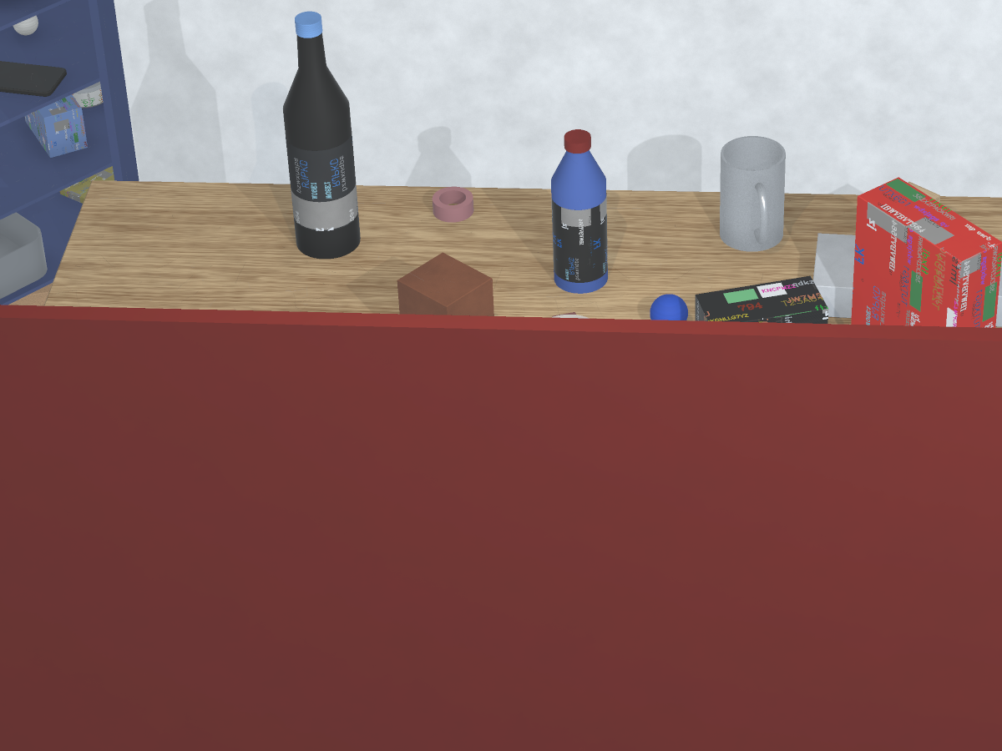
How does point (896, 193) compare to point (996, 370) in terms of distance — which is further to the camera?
point (896, 193)

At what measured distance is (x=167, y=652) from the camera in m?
2.73

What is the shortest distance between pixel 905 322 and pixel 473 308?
47.1 centimetres

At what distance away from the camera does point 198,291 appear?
315.6 centimetres

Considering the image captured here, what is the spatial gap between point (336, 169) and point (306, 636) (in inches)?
25.70

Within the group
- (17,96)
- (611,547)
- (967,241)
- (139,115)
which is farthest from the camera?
(17,96)

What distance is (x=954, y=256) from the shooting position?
2806 mm

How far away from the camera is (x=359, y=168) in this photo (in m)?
3.61

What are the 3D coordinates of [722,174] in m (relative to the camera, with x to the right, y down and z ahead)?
(0.255, -0.231, 3.145)

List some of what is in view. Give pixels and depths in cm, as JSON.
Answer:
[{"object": "mug", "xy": [751, 193], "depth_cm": 312.9}, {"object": "box", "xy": [921, 263], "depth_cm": 285.5}]

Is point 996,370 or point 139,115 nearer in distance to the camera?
point 996,370

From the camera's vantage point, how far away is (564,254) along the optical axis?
309.9 centimetres

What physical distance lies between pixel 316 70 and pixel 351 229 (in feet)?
0.70

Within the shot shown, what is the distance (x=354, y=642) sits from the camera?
2703mm

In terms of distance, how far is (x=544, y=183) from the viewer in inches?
141.70

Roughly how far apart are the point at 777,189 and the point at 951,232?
1.118ft

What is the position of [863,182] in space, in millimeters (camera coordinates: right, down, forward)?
(472, -251, 3553)

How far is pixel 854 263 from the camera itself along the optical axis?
9.693 feet
